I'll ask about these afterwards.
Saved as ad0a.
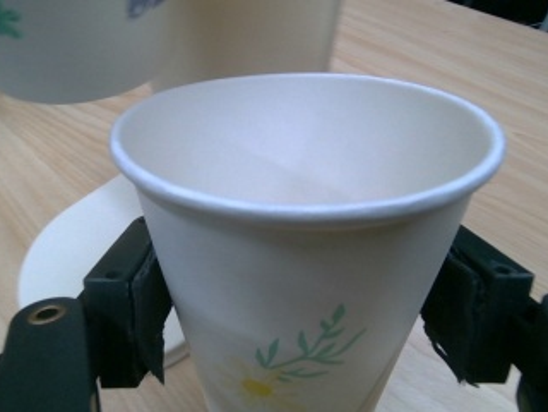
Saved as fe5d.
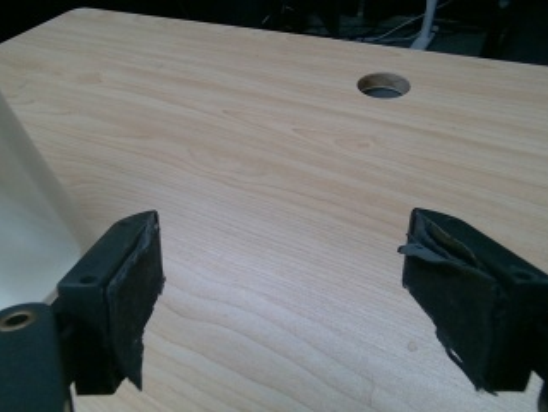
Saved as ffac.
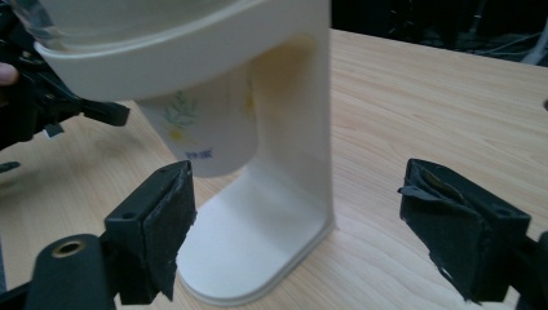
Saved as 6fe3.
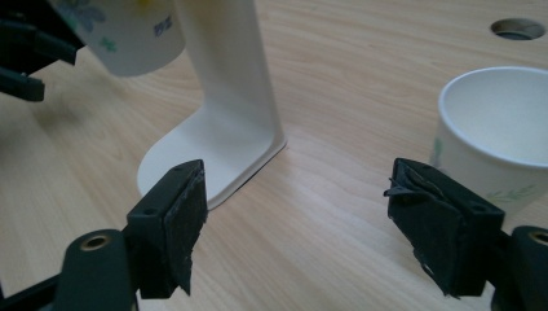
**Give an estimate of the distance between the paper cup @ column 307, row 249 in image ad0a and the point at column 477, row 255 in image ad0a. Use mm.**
That's roughly 46 millimeters.

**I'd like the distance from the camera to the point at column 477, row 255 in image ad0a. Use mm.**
That's 76 millimeters.

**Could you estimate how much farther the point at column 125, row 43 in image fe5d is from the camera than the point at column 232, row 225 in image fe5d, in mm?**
Approximately 225 millimeters.

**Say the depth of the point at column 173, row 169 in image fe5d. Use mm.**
About 299 millimeters.

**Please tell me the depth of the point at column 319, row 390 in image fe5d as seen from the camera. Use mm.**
Estimated at 182 millimeters.

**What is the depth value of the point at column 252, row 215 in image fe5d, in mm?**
Somewhere near 261 millimeters.

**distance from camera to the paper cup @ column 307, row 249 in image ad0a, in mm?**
48 millimeters from the camera.

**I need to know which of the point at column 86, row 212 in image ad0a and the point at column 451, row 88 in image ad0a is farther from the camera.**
That's the point at column 451, row 88 in image ad0a.

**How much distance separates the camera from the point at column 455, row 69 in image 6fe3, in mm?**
It's about 285 millimeters away.

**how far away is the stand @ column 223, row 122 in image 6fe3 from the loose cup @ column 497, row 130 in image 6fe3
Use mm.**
Roughly 214 millimeters.

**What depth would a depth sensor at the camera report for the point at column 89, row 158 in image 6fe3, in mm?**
Looks like 297 millimeters.

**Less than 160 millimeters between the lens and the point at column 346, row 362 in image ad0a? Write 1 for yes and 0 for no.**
1

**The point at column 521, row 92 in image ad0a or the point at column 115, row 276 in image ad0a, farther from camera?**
Probably the point at column 521, row 92 in image ad0a.

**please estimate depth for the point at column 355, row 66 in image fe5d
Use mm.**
It's roughly 397 millimeters from the lens.

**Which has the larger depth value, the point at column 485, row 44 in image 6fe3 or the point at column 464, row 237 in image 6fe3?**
It would be the point at column 485, row 44 in image 6fe3.

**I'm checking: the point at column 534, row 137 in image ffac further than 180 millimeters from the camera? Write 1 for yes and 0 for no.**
1

